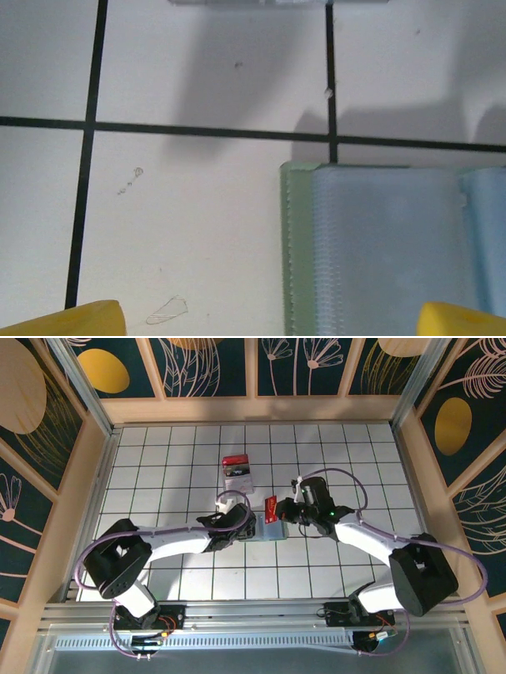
Operator: gap between jaw tips and the holder @ [384, 278]?
a) 5cm
b) 9cm
Robot: a
